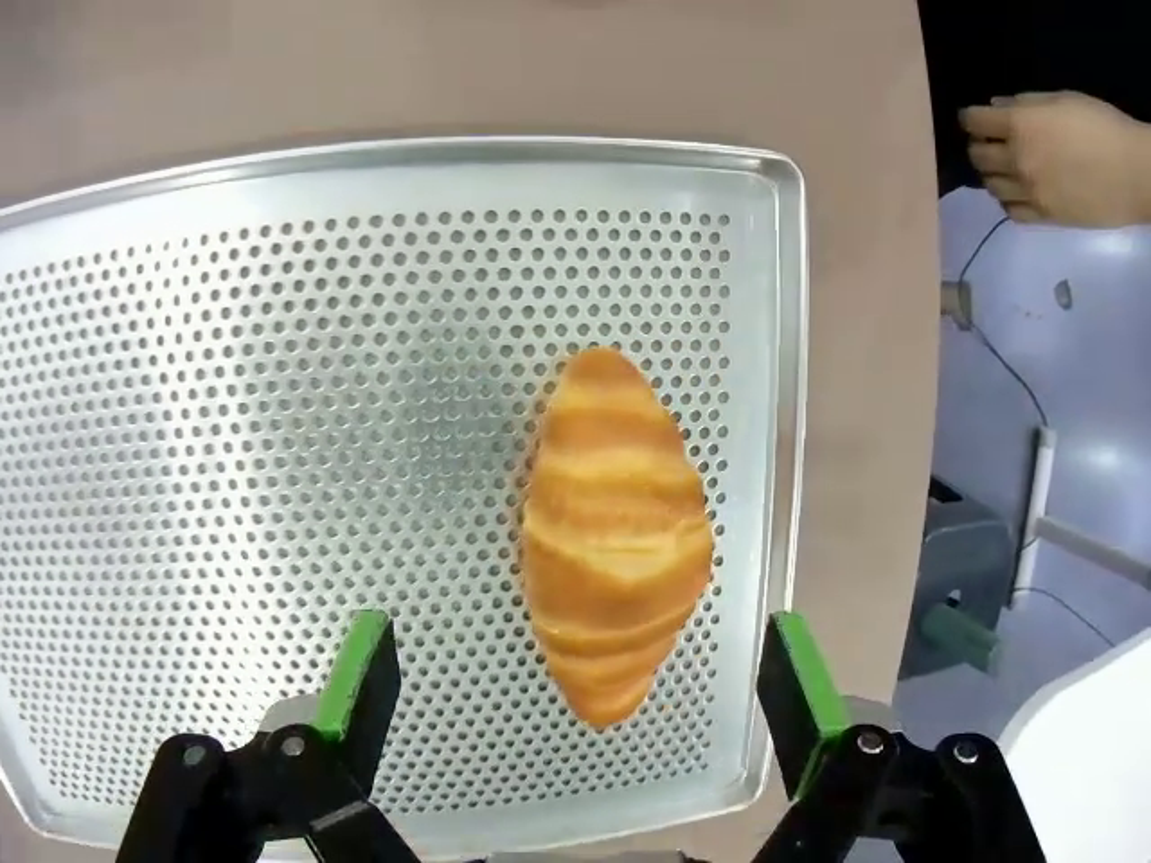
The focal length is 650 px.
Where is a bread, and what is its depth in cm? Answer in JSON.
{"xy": [612, 529], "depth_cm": 20.5}
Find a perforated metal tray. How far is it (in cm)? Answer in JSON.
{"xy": [218, 452], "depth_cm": 21.7}
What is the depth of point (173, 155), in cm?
19.2
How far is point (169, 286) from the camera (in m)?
0.202
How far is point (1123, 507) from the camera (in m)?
1.590
